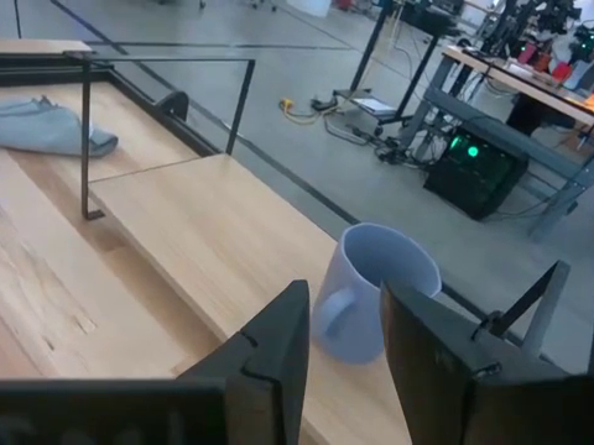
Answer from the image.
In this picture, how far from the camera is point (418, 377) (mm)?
I'd say 78 mm.

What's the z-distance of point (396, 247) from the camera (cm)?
36 cm, roughly.

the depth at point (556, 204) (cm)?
About 267 cm.

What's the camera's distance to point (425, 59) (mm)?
Roughly 3186 mm.

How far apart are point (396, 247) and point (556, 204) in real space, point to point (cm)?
Approximately 286 cm.

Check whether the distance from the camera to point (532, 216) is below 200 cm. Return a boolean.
false

